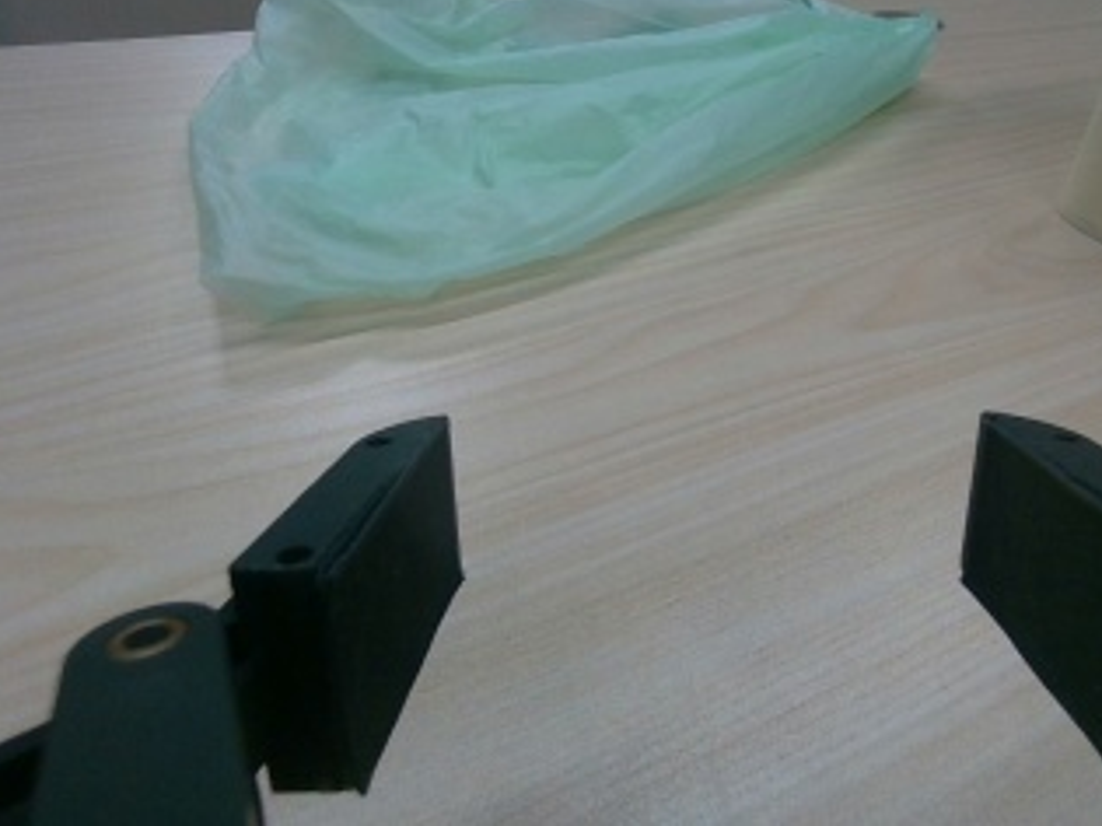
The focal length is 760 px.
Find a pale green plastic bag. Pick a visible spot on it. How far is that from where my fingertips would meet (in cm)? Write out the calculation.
Where the fingertips would meet: pixel (717, 456), depth ~ 11.4 cm
Pale green plastic bag: pixel (446, 127), depth ~ 28.0 cm
Ahead = object depth - fingertip depth = 28.0 - 11.4 = 16.6 cm
Right of the fingertips ~ -8.6 cm
Down from the fingertips ~ -11.0 cm
Total distance = sqrt(ahead**2 + right**2 + down**2) = sqrt(16.6**2 + (-8.6)**2 + (-11.0)**2) = 21.7 cm
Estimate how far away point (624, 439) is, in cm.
19.4
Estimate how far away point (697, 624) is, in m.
0.16
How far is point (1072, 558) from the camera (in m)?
0.08
